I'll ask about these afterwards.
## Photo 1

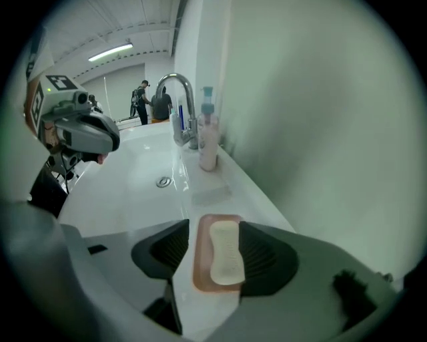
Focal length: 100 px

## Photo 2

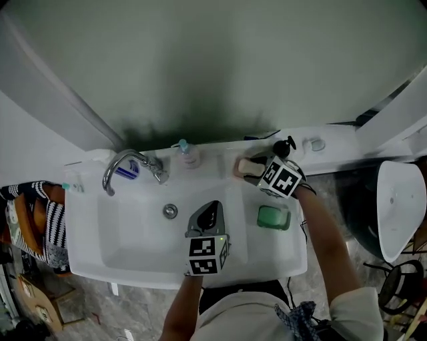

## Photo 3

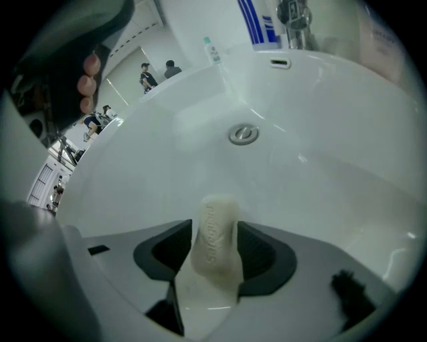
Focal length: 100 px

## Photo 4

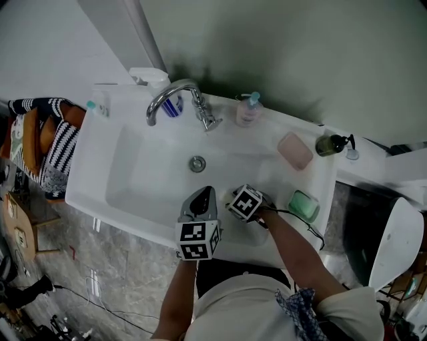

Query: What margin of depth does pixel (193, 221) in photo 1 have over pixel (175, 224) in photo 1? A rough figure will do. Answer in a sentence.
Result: The depth gap between pixel (175, 224) in photo 1 and the farther pixel (193, 221) in photo 1 is 10 centimeters.
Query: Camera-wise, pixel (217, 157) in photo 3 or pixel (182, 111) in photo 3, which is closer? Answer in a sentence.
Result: Between pixel (182, 111) in photo 3 and pixel (217, 157) in photo 3, the nearer to the camera turns out to be pixel (217, 157) in photo 3.
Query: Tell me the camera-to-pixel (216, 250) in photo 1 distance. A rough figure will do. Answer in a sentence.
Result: Pixel (216, 250) in photo 1 is at a depth of 13 centimeters.
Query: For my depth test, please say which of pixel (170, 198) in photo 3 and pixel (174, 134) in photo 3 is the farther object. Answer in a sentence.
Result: Between pixel (170, 198) in photo 3 and pixel (174, 134) in photo 3, the object deeper in the scene is pixel (174, 134) in photo 3.
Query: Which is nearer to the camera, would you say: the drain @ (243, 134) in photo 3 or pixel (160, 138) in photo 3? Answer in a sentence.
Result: Checking the drain @ (243, 134) in photo 3 against pixel (160, 138) in photo 3, the one with less depth is the drain @ (243, 134) in photo 3.
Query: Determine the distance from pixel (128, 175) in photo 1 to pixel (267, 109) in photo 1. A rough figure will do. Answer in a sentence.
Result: A straight line from pixel (128, 175) in photo 1 to pixel (267, 109) in photo 1 would be 67 centimeters long.
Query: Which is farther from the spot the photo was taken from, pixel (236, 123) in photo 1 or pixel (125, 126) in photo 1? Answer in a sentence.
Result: Of pixel (236, 123) in photo 1 and pixel (125, 126) in photo 1, the one farther from the camera is pixel (125, 126) in photo 1.
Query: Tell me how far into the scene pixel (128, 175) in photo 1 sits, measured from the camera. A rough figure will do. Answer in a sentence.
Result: Pixel (128, 175) in photo 1 lies at roughly 42 centimeters from the camera.
